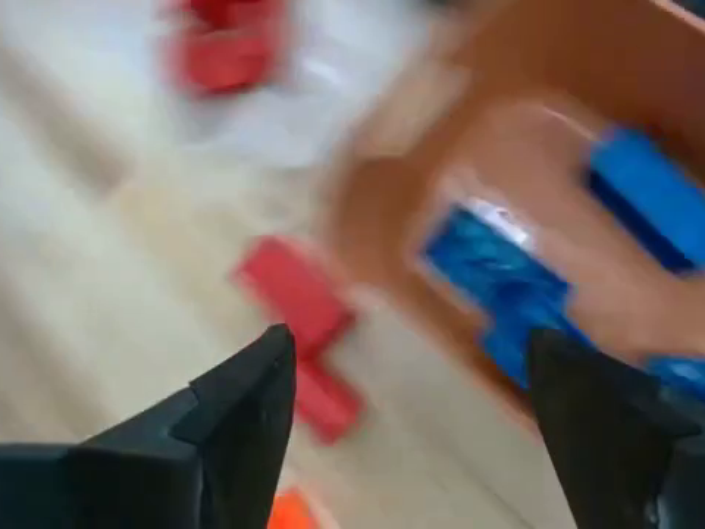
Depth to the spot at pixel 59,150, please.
33.6 centimetres.
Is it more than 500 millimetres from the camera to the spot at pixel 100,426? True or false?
False.
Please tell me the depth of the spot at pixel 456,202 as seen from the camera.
23.7 centimetres.
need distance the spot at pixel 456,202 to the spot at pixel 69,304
26.4 centimetres.
